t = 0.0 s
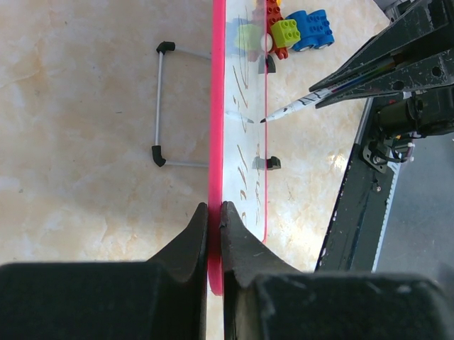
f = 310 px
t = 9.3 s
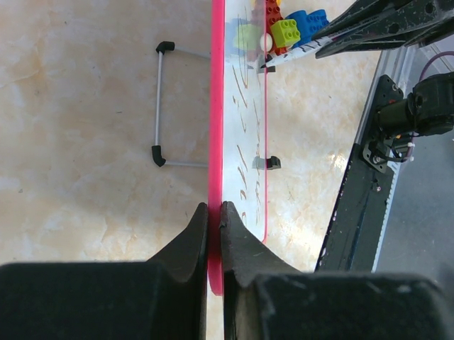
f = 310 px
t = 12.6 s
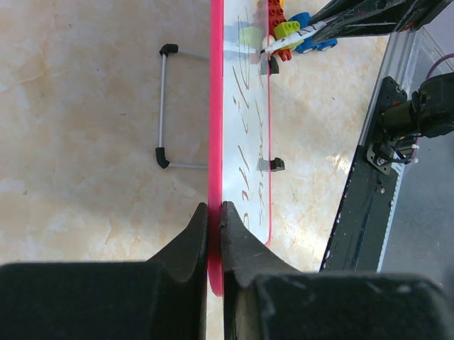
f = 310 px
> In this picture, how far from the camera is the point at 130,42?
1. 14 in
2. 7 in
1
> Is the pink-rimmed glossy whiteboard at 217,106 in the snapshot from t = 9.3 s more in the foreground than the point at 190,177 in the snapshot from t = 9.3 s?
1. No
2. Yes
2
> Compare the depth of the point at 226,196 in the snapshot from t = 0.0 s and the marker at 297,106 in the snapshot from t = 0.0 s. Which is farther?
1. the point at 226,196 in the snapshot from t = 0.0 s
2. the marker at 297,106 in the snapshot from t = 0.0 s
2
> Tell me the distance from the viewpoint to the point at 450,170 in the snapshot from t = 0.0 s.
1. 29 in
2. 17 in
1
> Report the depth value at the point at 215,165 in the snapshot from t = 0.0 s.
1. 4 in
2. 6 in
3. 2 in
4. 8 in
2
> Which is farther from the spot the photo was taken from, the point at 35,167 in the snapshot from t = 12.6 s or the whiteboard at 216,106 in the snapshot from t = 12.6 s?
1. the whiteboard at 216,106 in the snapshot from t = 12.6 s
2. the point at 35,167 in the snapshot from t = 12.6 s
2
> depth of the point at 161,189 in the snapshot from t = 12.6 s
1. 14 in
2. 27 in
1
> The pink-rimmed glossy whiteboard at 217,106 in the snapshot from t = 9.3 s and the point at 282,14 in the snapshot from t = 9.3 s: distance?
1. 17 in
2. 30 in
1
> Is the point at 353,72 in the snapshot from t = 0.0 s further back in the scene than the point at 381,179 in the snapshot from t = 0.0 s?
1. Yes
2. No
2
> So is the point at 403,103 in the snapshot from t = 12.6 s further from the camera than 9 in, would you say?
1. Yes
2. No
1
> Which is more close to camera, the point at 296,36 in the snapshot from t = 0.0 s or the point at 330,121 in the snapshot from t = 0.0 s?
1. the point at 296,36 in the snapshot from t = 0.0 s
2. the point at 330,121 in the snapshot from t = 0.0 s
1
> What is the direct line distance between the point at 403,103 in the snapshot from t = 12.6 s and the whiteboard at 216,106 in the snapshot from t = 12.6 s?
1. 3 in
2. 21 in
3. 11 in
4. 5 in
2
